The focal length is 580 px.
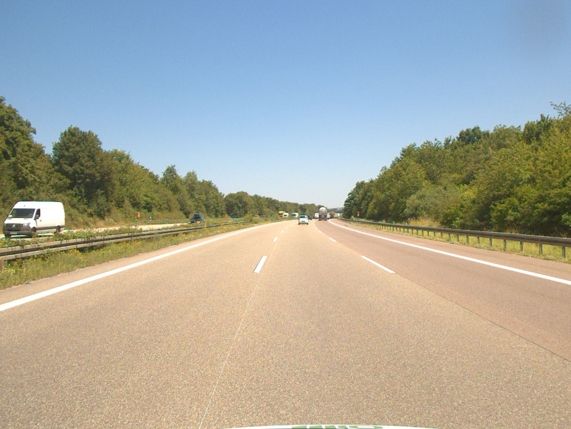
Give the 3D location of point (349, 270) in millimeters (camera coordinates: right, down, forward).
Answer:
(1877, 1543, 16770)

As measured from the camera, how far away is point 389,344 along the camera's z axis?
697 centimetres

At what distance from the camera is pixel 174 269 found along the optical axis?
55.6 ft

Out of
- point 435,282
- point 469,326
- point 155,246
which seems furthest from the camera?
point 155,246

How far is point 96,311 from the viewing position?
952 centimetres

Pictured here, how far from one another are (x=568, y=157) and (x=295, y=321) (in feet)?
101

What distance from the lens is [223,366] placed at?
606 centimetres

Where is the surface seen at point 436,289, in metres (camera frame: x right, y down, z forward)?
(3.21, 1.53, 12.17)

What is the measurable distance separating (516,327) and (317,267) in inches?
388

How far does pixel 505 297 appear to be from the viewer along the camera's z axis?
1082 centimetres

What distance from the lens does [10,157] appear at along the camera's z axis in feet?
218

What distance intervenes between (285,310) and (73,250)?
1310 cm

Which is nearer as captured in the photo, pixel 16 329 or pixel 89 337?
pixel 89 337

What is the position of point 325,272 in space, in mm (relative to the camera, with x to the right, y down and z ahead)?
(1099, 1533, 15871)

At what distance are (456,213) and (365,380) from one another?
45.9 metres

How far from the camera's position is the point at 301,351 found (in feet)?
21.8

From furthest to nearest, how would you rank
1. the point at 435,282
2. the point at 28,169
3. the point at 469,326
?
the point at 28,169, the point at 435,282, the point at 469,326

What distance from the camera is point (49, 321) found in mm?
8638

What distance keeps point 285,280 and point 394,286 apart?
272cm

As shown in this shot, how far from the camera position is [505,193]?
42.7 meters

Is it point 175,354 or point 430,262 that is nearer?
point 175,354

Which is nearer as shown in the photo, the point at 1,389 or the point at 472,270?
the point at 1,389

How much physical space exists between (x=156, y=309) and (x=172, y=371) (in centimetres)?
413
